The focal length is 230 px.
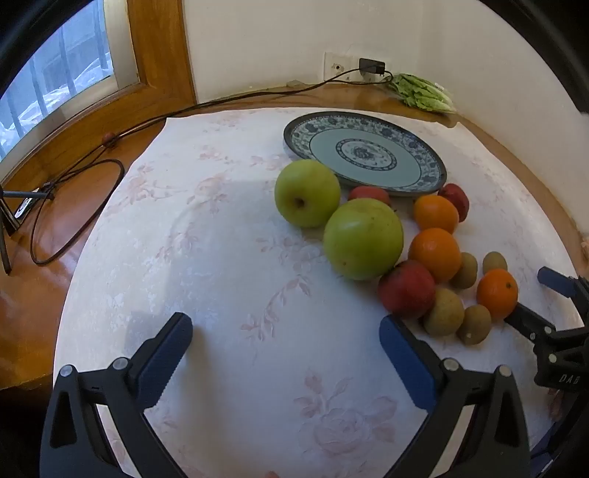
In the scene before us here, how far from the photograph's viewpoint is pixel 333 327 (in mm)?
111

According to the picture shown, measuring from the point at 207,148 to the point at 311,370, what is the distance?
0.784ft

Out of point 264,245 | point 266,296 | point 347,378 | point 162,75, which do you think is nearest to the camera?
point 347,378

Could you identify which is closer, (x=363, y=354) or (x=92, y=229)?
(x=363, y=354)

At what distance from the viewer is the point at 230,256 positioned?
139mm

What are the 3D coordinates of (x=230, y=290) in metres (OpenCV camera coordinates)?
(-0.031, 0.022, 0.124)

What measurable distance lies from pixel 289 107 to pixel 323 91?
0.17 m

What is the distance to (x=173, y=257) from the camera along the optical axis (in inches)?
5.41

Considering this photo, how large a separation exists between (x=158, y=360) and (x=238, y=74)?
52.4 centimetres

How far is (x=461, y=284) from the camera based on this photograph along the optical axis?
0.12 meters

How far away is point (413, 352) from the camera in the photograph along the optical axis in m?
0.07

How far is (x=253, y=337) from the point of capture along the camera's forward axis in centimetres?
10.8

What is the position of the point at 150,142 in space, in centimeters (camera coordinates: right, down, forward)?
(-21.0, -16.9, 27.4)

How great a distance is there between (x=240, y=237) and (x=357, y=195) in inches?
3.23

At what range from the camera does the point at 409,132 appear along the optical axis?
22.9 centimetres

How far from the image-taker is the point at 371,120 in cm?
24.8

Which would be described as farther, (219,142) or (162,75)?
(162,75)
